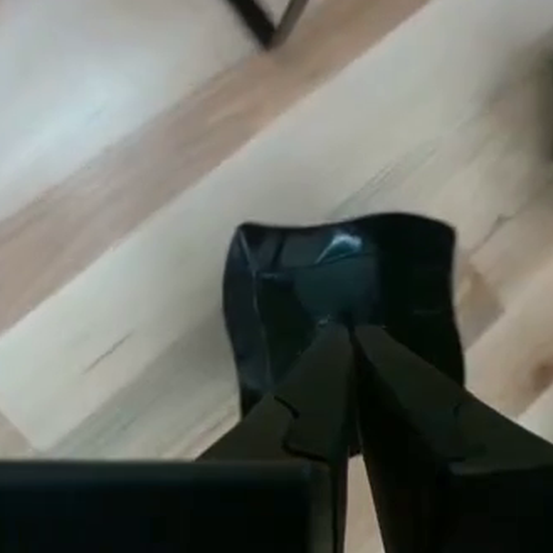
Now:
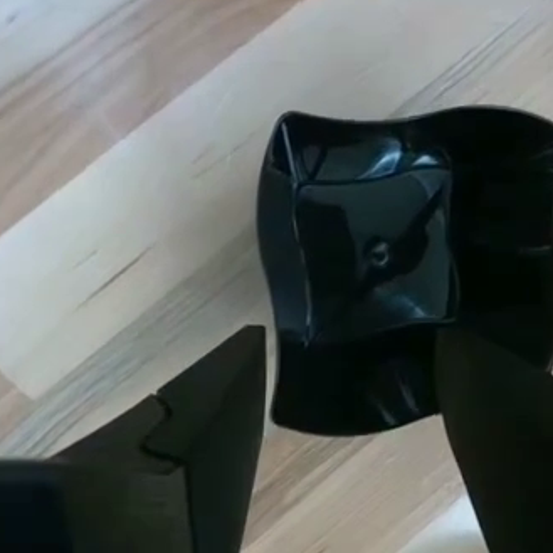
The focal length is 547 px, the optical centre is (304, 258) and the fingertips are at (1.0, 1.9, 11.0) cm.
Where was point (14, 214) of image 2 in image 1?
[33, 301]
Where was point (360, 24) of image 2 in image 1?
[302, 149]
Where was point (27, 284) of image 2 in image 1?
[42, 356]
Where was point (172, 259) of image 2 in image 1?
[157, 334]
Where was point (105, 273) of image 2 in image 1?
[105, 345]
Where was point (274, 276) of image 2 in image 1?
[238, 346]
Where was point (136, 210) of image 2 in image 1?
[129, 296]
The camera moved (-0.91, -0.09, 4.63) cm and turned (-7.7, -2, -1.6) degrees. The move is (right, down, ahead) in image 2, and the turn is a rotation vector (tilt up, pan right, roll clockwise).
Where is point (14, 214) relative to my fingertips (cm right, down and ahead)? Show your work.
Match in image 1: (33, 301)
Lens distortion: small
With the camera's turn undone = (33, 301) rotated by (7.7, 2, 1.6) degrees = (56, 220)
Disparity in x = 56 - 14 = 42 px
Pixels from centre = 56 - 304 = -248 px
Depth = (focal length × move right - pixels from centre × move ahead) / disparity = (547 × (-0.91) - (-248) × 4.63) / 42 = (-497.77 - (-1148.24)) / 42 = 650.47 / 42 = 15.5 cm
Right of the camera = (x - centre x) × depth / focal length = (14 - 304) × 15.5 / 547 = -8.2 cm
Down from the camera = (y - centre y) × depth / focal length = (214 - 258) × 15.5 / 547 = -1.2 cm
From the fingertips = (right, down, depth) - fingertips = (-8.2, -1.2, 15.5) - (1.0, 1.9, 11.0) = (-9.2, -3.1, 4.5) cm
Between the fingers? no
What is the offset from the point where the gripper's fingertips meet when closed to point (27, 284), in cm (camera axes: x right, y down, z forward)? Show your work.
Match in image 1: (42, 356)
Lens distortion: small
With the camera's turn undone = (42, 356) rotated by (7.7, 2, 1.6) degrees = (67, 274)
Disparity in x = 67 - 27 = 40 px
Pixels from centre = 67 - 304 = -237 px
Depth = (focal length × move right - pixels from centre × move ahead) / disparity = (547 × (-0.91) - (-237) × 4.63) / 40 = (-497.77 - (-1097.31)) / 40 = 599.54 / 40 = 15.0 cm
Right of the camera = (x - centre x) × depth / focal length = (27 - 304) × 15.0 / 547 = -7.6 cm
Down from the camera = (y - centre y) × depth / focal length = (284 - 258) × 15.0 / 547 = 0.7 cm
From the fingertips = (right, down, depth) - fingertips = (-7.6, 0.7, 15.0) - (1.0, 1.9, 11.0) = (-8.6, -1.2, 4.0) cm
Between the fingers? no
